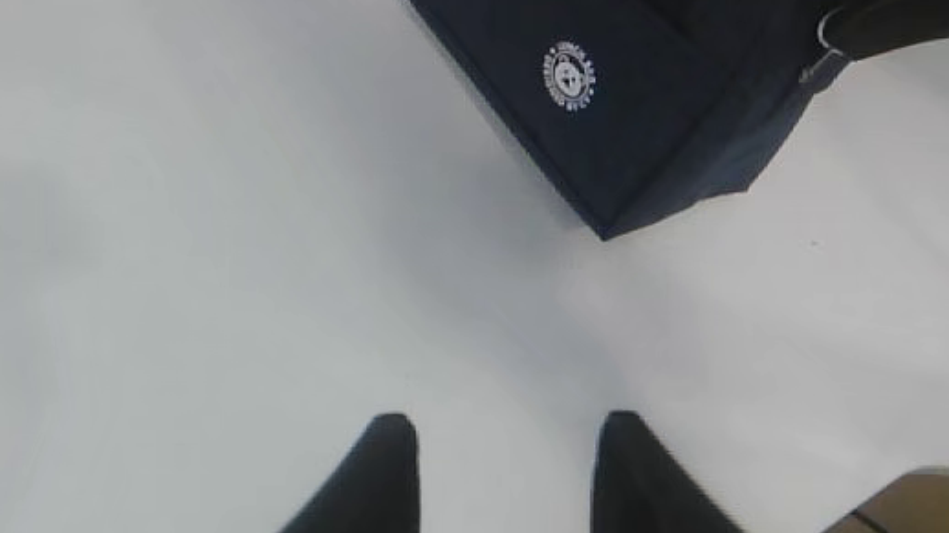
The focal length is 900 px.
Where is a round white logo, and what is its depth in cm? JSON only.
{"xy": [574, 74], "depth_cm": 44.3}
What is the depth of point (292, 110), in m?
0.52
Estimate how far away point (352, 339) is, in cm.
46.7
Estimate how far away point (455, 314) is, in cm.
48.3
